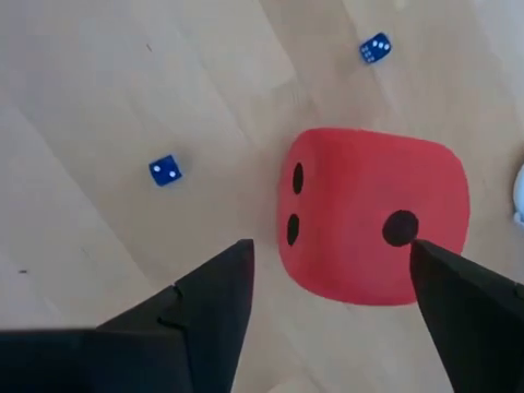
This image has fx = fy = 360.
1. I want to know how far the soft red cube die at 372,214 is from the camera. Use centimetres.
15.6 cm.
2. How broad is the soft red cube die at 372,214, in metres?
0.102 m.
